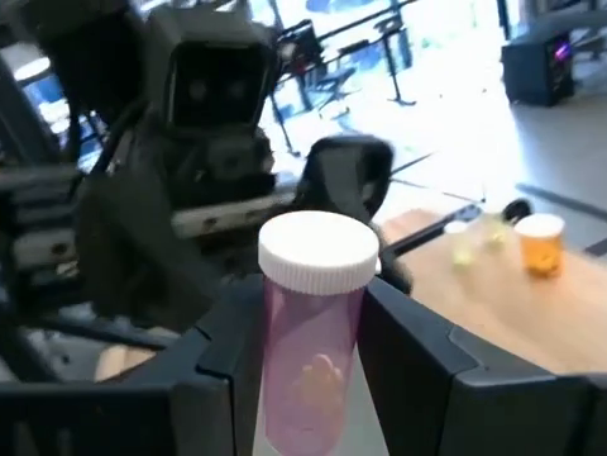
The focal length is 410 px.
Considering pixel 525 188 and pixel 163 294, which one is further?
pixel 525 188

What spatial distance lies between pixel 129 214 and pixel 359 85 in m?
4.552

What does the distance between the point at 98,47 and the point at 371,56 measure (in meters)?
4.513

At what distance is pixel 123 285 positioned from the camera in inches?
6.00

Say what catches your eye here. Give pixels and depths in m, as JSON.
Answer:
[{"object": "pink medicine bottle", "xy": [307, 361], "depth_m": 0.090}]

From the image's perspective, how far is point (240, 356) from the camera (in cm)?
6.9

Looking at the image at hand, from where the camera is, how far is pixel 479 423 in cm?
5.3

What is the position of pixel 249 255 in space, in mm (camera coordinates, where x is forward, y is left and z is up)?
(200, 26, -13)

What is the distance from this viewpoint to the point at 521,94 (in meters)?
3.397

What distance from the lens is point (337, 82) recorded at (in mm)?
4341

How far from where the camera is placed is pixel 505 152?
9.211 ft

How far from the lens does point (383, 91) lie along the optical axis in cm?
444.8

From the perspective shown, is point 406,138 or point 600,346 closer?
point 600,346

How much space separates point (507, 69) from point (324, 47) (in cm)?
174.5

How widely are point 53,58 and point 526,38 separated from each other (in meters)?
3.819

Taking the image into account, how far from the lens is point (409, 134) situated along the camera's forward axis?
3.739m

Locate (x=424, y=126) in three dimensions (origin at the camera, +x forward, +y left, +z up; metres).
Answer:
(3.818, -1.089, 0.925)

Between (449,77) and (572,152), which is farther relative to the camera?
(449,77)
